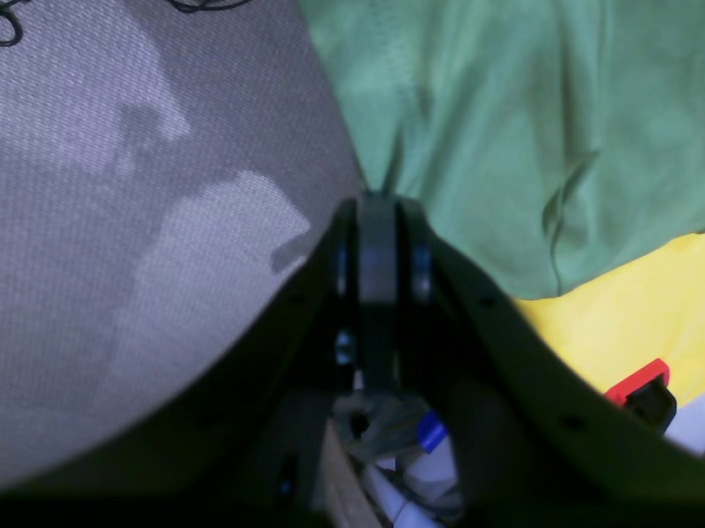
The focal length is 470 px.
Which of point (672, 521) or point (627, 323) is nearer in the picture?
point (672, 521)

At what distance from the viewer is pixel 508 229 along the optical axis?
167mm

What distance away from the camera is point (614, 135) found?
17.3cm

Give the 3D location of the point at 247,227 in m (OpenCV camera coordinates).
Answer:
(-0.220, -0.079, 1.009)

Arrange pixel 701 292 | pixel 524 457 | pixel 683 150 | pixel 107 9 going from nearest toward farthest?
pixel 524 457 → pixel 683 150 → pixel 701 292 → pixel 107 9

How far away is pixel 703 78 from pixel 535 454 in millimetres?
194

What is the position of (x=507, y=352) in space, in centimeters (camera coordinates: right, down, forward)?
(2.3, 1.3, 6.9)

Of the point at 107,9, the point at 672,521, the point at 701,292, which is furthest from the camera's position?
the point at 107,9

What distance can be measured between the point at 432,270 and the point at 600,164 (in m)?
0.12

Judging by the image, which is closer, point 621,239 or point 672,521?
point 672,521

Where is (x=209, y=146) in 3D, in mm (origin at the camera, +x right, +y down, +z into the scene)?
(-264, -221, 889)

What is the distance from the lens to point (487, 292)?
3.29 inches

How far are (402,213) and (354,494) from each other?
88.5 cm

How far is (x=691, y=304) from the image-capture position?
0.865ft

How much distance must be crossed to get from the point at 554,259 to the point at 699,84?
9.1 centimetres

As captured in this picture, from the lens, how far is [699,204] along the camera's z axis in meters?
0.21

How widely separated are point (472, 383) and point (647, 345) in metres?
0.26

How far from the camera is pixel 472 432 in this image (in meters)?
0.08

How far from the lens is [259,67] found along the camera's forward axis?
0.84 metres

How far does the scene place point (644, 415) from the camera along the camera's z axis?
28.3 centimetres

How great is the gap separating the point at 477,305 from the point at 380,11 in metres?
0.09

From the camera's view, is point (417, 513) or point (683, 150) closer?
point (683, 150)

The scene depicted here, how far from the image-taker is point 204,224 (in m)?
0.97
